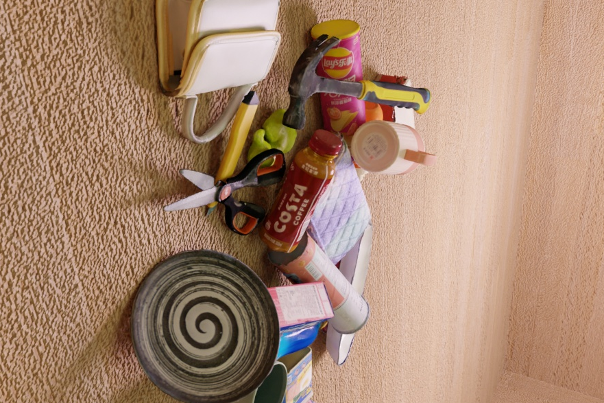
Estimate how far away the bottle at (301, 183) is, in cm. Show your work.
Edges: (330, 132), (271, 250)
Actual size across the view: about 17.7 cm
Apparent size = sqrt((330 - 271)^2 + (250 - 132)^2) = 132 px
Focal length: about 630 px
Distance = focal length * actual size / apparent size = 630 * 17.7 / 132 = 84.5 cm
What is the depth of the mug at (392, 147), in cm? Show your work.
Edges: (350, 146), (435, 156)
Actual size across the view: about 13.0 cm
Apparent size = sqrt((435 - 350)^2 + (156 - 146)^2) = 86 px
Distance = focal length * actual size / apparent size = 630 * 13.0 / 86 = 95.2 cm
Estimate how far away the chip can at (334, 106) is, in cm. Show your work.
Edges: (339, 19), (347, 140)
Actual size across the view: about 18.6 cm
Apparent size = sqrt((347 - 339)^2 + (140 - 19)^2) = 121 px
Distance = focal length * actual size / apparent size = 630 * 18.6 / 121 = 96.8 cm
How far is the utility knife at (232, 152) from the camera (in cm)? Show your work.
Edges: (253, 90), (212, 212)
Actual size across the view: about 15.4 cm
Apparent size = sqrt((253 - 212)^2 + (212 - 90)^2) = 129 px
Distance = focal length * actual size / apparent size = 630 * 15.4 / 129 = 75.2 cm
